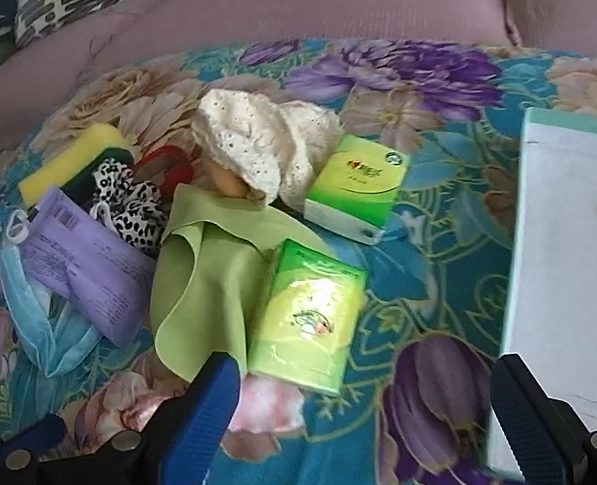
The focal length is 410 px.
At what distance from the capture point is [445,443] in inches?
6.54

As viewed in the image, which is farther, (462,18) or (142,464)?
(462,18)

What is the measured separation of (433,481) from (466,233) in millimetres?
142

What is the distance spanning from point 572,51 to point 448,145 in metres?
0.23

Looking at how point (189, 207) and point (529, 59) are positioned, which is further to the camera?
point (529, 59)

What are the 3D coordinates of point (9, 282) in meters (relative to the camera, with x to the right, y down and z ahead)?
(-0.178, 0.023, 0.205)

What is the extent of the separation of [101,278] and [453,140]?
259 mm

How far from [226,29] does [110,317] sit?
0.46 m

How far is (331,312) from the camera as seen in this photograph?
191 millimetres

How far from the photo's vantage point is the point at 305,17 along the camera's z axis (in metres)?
0.50

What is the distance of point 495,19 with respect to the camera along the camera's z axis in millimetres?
456

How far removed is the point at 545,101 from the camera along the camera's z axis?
0.938ft

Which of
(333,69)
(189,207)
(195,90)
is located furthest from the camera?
(195,90)

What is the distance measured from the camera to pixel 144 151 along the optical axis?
14.43 inches

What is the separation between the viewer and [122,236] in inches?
10.18

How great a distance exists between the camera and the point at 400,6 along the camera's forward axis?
47.0 centimetres

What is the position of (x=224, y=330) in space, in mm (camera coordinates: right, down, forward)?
(-33, 39, 179)

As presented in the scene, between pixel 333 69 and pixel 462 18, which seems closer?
pixel 333 69

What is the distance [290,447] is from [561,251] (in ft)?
0.60

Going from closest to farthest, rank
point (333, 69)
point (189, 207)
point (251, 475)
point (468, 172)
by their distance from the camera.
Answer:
point (251, 475)
point (189, 207)
point (468, 172)
point (333, 69)

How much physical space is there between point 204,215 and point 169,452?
0.502 ft

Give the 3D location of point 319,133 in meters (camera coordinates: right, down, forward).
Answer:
(0.014, -0.079, 0.291)

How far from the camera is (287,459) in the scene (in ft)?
0.59
